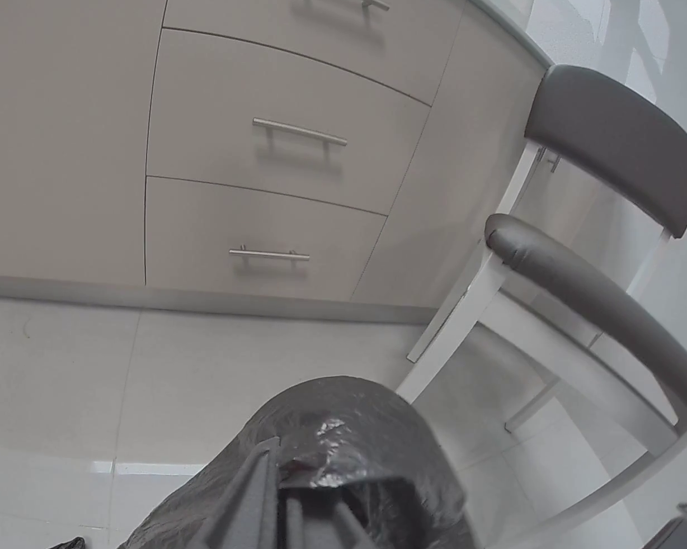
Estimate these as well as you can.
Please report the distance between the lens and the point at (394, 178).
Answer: 54.8 cm
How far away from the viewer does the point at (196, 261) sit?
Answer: 48.9 cm
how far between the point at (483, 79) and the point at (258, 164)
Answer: 46.0 cm
